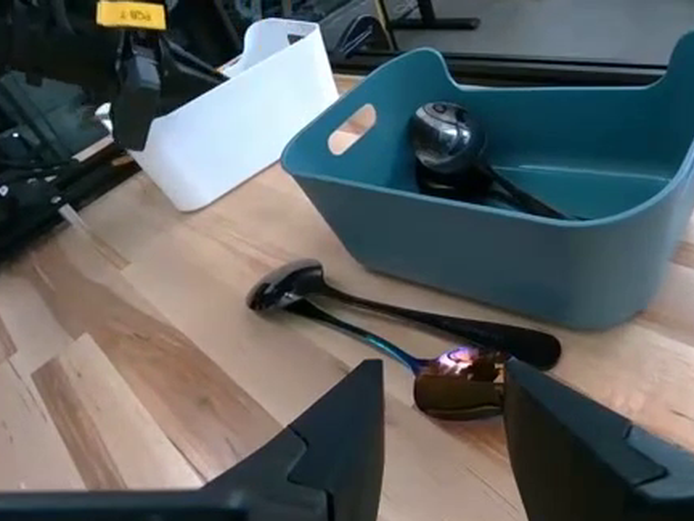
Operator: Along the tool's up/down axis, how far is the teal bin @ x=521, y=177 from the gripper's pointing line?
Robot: 0.5 centimetres up
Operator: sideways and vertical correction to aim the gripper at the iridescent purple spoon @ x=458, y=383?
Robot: 1.3 centimetres right, then 5.7 centimetres down
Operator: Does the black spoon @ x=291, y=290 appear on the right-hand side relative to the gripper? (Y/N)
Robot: N
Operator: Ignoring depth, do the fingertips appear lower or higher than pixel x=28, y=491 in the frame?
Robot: Higher
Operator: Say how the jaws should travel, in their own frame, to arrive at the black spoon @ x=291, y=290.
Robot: 7.6 centimetres left, then 5.4 centimetres down, then 19.6 centimetres forward
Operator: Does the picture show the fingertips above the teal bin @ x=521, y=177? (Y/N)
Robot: N
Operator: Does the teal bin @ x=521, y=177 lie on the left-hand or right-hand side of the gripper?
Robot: Right
